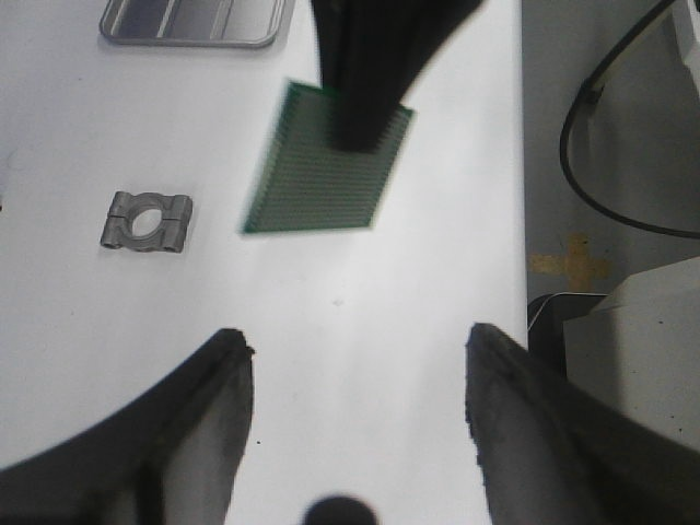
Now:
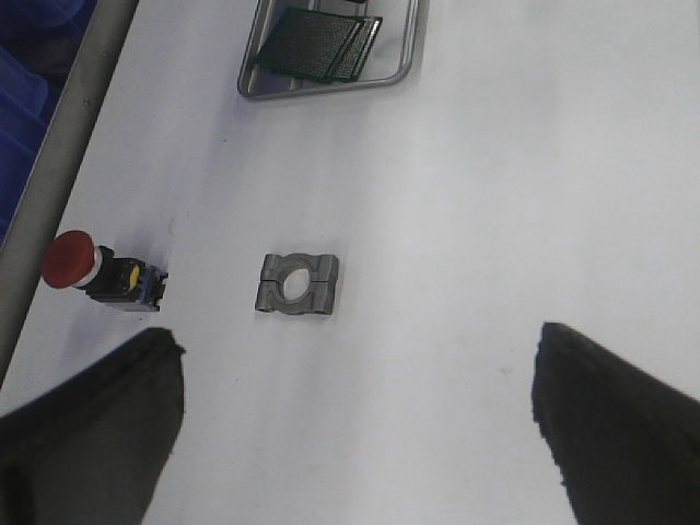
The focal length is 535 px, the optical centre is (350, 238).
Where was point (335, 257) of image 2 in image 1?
[189, 198]
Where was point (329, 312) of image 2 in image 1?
[179, 250]
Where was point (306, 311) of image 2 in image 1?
[155, 247]
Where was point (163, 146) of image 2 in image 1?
[8, 76]
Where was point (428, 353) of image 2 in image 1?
[271, 289]
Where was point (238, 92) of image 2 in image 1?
[100, 32]
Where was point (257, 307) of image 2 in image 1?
[102, 242]
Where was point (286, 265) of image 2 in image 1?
[137, 203]
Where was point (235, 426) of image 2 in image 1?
[69, 356]
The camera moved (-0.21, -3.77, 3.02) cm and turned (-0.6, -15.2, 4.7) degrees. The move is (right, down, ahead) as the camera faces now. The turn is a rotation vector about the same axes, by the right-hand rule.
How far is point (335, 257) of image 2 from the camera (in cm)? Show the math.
In image 1: (189, 198)
Lens distortion: small
Without the rotation = (189, 198) rotated by (0.6, 15.2, -4.7) degrees = (333, 201)
Parallax in y = 201 - 257 = -56 px
Pixels from centre = 201 - 238 = -37 px
Depth = (focal length * move down - pixels from centre * move ahead) / parallax = (535 * (-3.77) - (-37) * 3.02) / (-56) = (-2016.95 - (-111.74)) / (-56) = -1905.21 / (-56) = 34.0 cm
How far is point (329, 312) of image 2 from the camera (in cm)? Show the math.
In image 1: (179, 250)
Lens distortion: small
Without the rotation = (179, 250) rotated by (0.6, 15.2, -4.7) degrees = (328, 252)
Parallax in y = 252 - 312 = -60 px
Pixels from centre = 252 - 238 = 14 px
Depth = (focal length * move down - pixels from centre * move ahead) / parallax = (535 * (-3.77) - 14 * 3.02) / (-60) = (-2016.95 - 42.28) / (-60) = -2059.23 / (-60) = 34.3 cm
